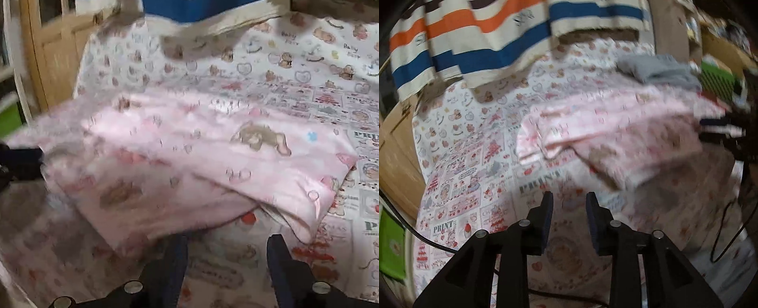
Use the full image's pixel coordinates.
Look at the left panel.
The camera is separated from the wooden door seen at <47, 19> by 39.0 inches.
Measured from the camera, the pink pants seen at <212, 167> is 7.1 inches away.
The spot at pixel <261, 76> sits 20.1 inches from the camera.
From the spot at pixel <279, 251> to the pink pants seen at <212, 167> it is 3.7 inches.
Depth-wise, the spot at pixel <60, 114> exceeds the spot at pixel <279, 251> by 15.1 inches.
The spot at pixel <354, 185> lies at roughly 7.0 inches from the camera.
